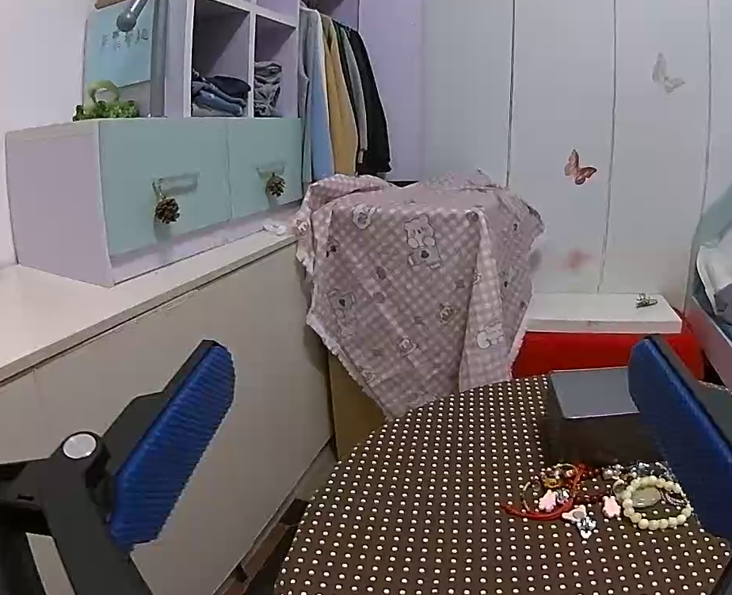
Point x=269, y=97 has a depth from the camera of 128.2 cm.
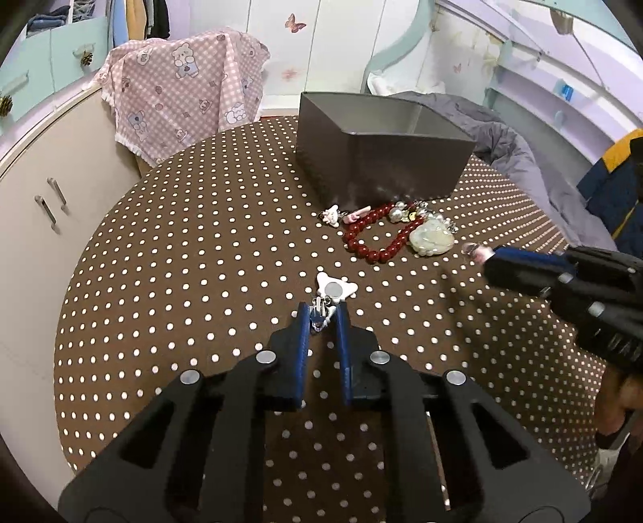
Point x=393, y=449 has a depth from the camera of 4.4 cm.
